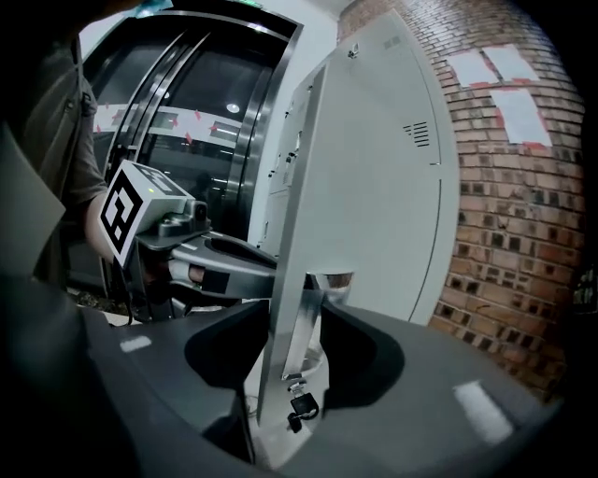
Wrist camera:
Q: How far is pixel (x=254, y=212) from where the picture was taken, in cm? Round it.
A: 91 centimeters
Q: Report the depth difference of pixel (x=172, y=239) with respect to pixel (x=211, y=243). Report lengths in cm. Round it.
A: -4 centimeters
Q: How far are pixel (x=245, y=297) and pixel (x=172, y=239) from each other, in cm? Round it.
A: 8 centimeters
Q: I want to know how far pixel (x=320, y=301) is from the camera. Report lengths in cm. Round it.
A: 9 centimeters
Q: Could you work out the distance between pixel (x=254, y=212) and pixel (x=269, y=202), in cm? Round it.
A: 13 centimeters
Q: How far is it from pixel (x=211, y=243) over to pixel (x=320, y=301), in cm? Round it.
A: 12 centimeters
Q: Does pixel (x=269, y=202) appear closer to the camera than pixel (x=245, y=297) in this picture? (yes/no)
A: no
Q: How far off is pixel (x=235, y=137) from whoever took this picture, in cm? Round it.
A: 91 centimeters
